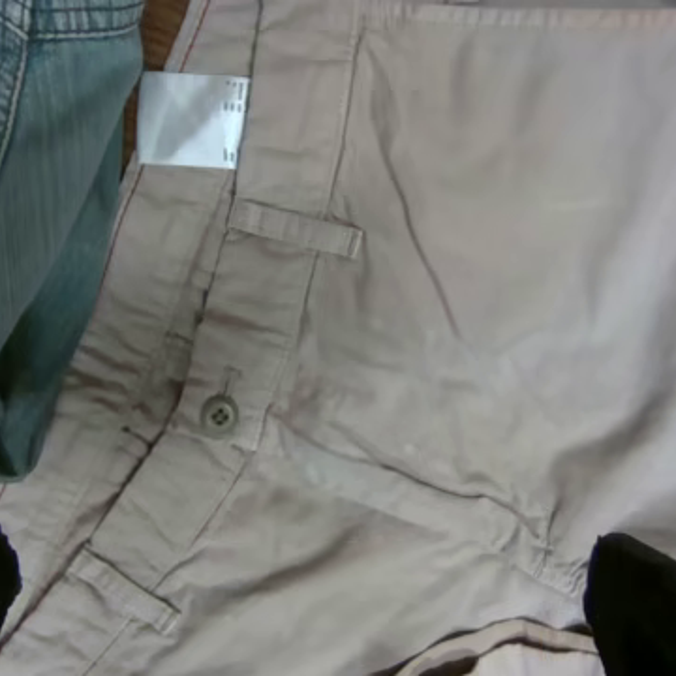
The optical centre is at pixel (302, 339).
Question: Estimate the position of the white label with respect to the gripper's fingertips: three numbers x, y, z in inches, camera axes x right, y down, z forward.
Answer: [-1.7, -5.1, 6.1]

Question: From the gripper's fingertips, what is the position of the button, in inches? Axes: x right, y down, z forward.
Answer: [-1.4, 0.0, 7.2]

